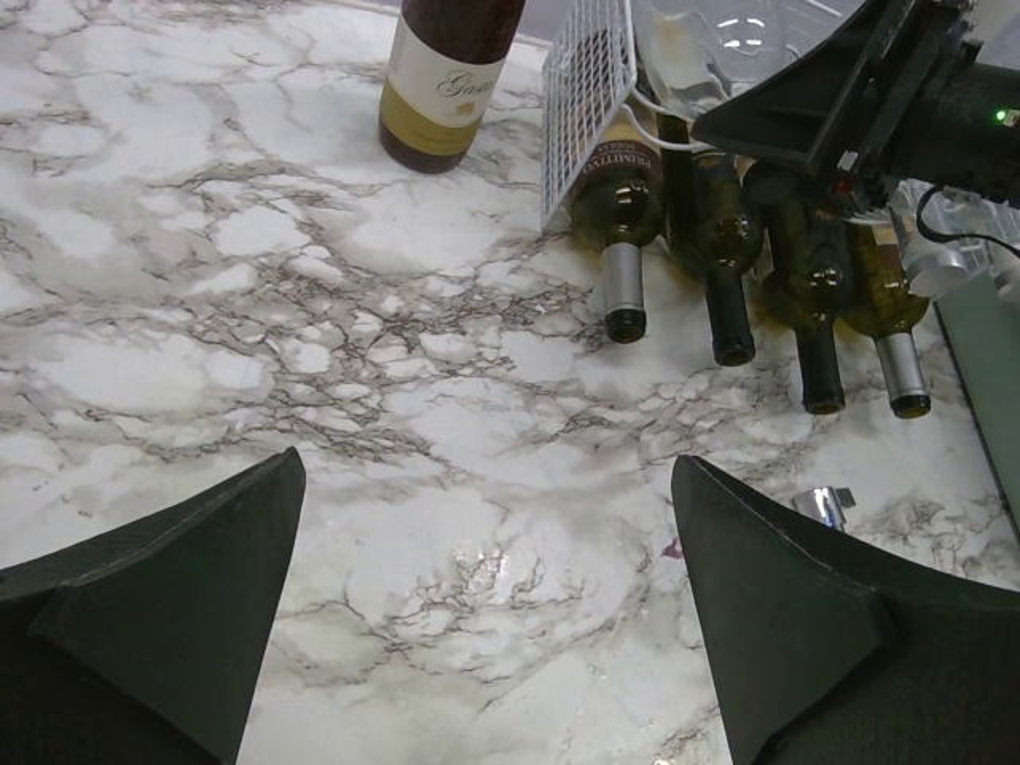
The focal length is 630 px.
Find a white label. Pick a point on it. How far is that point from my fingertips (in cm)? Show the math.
Where the fingertips would meet: pixel (486, 469), depth ≈ 14.9 cm
White label: pixel (448, 91), depth ≈ 41.7 cm
Forward = object depth - fingertip depth = 41.7 - 14.9 = 26.8 cm
Right of the fingertips ≈ -3.8 cm
Down from the fingertips ≈ -21.9 cm
Total distance = sqrt(forward^2 + right^2 + down^2) = sqrt(26.8^2 + (-3.8)^2 + (-21.9)^2) = 34.8 cm
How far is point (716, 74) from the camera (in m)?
0.478
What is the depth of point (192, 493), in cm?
33.3
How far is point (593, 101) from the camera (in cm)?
44.3
